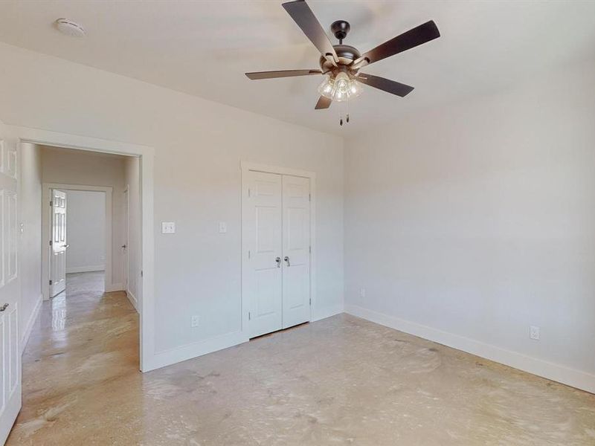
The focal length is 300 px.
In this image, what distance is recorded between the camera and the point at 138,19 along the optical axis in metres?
2.08

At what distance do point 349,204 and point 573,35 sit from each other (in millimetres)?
3073

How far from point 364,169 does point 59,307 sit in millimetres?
5555

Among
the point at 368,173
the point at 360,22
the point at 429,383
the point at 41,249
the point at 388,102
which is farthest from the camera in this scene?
the point at 41,249

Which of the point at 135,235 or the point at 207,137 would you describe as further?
the point at 135,235

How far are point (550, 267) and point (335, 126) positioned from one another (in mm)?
2954

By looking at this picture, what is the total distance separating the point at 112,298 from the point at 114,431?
4.29 m

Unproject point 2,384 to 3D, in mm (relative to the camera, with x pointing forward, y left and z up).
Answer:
(2053, 1905, -1047)

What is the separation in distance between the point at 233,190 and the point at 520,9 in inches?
117

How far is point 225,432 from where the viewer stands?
6.98 ft

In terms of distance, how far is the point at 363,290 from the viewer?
4.51 meters

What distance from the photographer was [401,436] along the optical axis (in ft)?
6.65

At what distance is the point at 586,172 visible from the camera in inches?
98.8

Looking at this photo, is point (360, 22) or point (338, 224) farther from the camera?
point (338, 224)

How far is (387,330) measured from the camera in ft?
13.1

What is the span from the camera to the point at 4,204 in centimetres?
212

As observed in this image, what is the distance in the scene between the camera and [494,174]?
10.1 feet

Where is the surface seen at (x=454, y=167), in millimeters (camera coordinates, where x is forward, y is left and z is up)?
(3434, -1815, 641)

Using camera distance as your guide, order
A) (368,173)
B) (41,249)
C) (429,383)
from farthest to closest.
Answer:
(41,249) > (368,173) > (429,383)

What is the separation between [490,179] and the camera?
10.2 ft

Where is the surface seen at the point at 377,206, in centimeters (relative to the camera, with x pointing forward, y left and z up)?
(430, -115, 24)

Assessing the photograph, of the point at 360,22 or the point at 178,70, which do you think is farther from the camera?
the point at 178,70

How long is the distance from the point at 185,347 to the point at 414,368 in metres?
2.36
